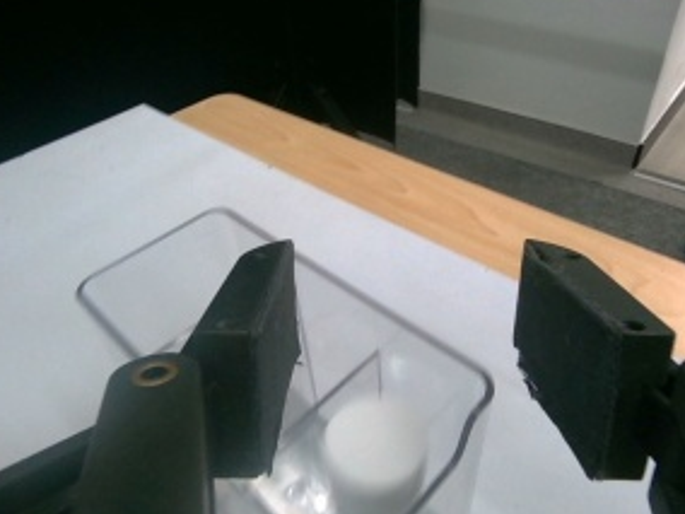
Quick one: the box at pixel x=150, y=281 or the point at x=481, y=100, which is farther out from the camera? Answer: The point at x=481, y=100.
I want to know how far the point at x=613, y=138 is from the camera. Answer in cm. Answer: 152.8 centimetres.
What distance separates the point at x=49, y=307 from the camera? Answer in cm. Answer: 32.3 centimetres.
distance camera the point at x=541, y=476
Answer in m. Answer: 0.212 metres.
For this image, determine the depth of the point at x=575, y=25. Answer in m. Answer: 1.436 metres.
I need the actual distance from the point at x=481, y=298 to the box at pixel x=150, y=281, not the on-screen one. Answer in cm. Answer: 18.6 centimetres.
